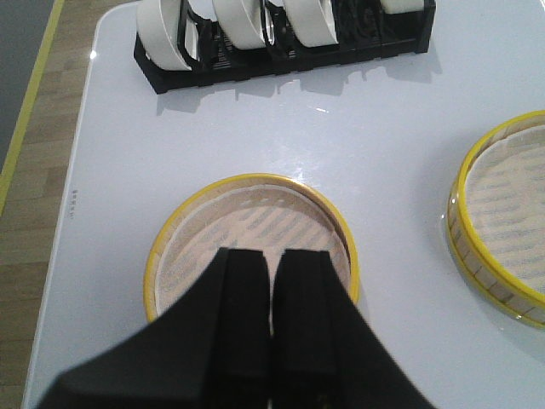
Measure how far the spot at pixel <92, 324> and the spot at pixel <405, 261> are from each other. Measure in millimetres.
364 millimetres
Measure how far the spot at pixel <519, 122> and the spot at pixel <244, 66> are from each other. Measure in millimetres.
356 millimetres
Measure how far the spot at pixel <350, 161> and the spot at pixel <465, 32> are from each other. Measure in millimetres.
259 millimetres
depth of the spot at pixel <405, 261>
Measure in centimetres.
45.7 centimetres
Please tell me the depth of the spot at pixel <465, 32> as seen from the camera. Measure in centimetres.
59.1 centimetres
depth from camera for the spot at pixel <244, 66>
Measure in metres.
0.604 metres
